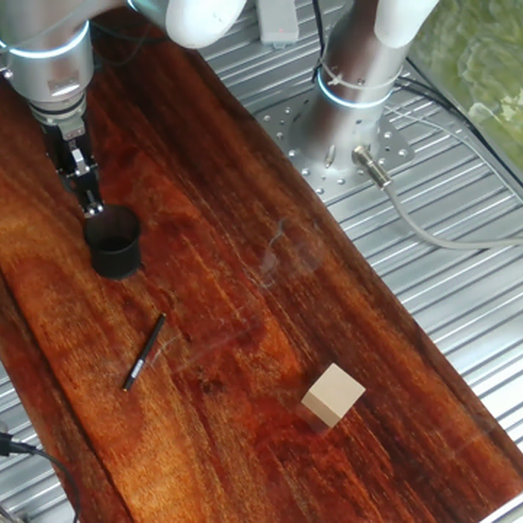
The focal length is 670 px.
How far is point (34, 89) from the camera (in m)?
0.72
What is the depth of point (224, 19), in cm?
65.0
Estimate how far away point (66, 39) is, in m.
0.68
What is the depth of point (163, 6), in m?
0.62
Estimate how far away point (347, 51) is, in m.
1.00
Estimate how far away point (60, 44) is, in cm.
67.5
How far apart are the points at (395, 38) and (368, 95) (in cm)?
11.7
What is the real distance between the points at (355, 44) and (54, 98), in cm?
48.4
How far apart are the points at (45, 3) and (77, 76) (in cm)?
11.1
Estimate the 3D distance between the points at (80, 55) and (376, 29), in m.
0.45
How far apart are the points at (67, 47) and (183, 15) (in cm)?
14.0
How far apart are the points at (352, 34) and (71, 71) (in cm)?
46.7
